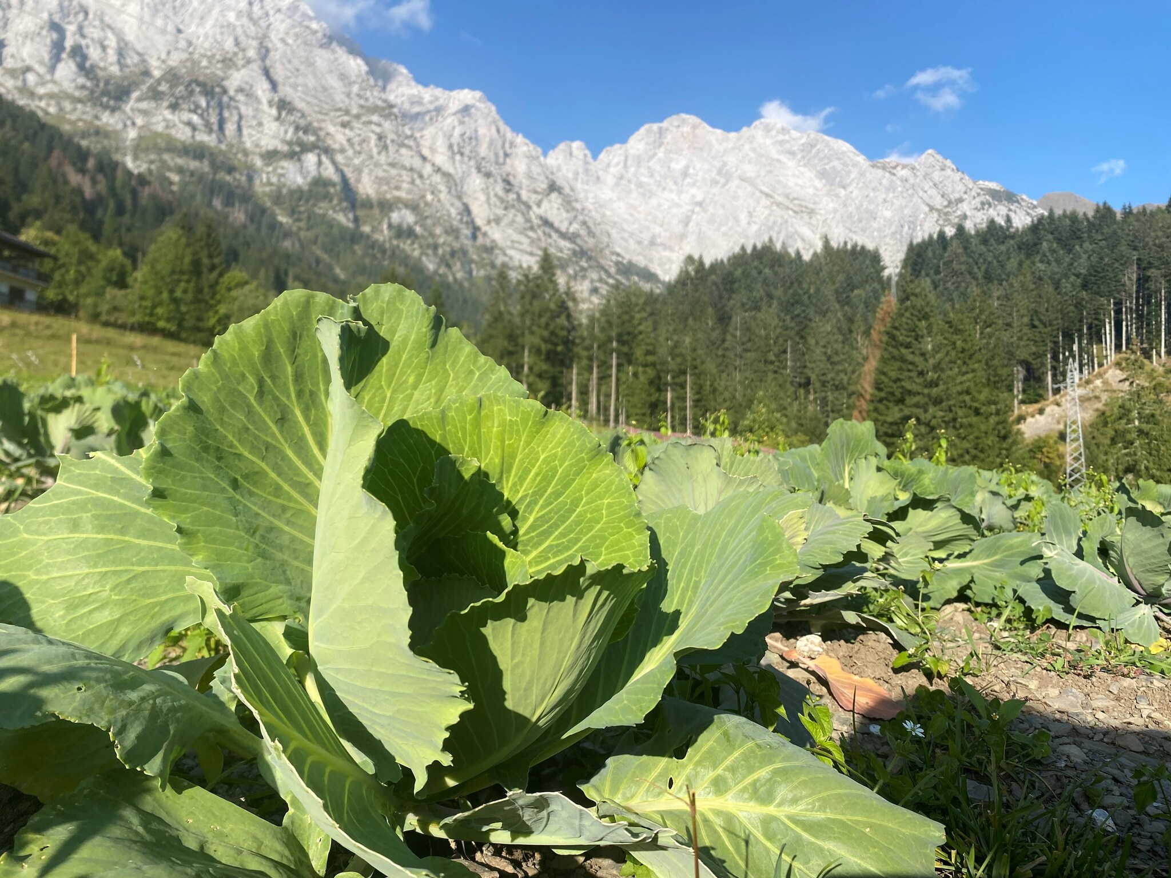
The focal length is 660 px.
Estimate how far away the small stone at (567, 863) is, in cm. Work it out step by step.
Opposite edges: (547, 861), (581, 864)
Actual span ≈ 6.8 cm
Span in pixels = sqrt((581 - 547)^2 + (864 - 861)^2) = 34 px
Distance from the camera = focal length * actual span / span in pixels = 660 * 6.8 / 34 = 132.0 cm
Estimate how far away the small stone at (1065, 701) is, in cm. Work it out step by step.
Opposite edges: (1043, 700), (1082, 700)
Actual span ≈ 13.9 cm
Span in pixels = 1082 - 1043 = 39 px
Distance from the camera = focal length * actual span / span in pixels = 660 * 13.9 / 39 = 235.2 cm
